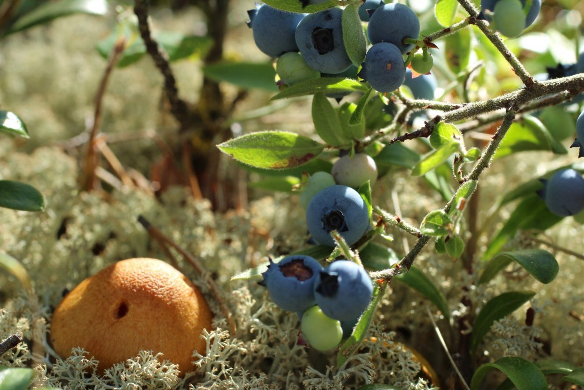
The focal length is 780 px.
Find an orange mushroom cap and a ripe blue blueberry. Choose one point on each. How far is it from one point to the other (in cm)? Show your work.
Orange mushroom cap: pixel (132, 314), depth ~ 13.8 cm
Ripe blue blueberry: pixel (323, 41), depth ~ 12.6 cm
Gap in the image plane ~ 5.6 cm
Depth gap = 13.8 - 12.6 = 1.2 cm
Distance = sqrt(gap in the image plane**2 + depth gap**2) = sqrt(5.6**2 + 1.2**2) = 5.7 cm
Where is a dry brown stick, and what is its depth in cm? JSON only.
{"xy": [97, 121], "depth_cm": 18.6}
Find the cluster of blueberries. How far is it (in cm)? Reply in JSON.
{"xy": [340, 278], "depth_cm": 11.6}
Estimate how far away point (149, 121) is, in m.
0.237
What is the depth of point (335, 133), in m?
0.142
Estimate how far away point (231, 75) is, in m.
0.197
